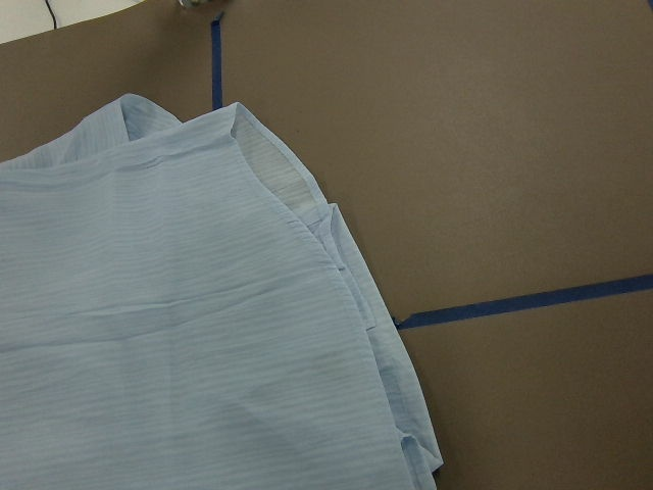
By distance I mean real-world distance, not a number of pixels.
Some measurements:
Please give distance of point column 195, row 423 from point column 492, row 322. 219 mm
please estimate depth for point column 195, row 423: 330 mm
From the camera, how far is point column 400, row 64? 432 mm
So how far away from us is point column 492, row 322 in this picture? 327 mm
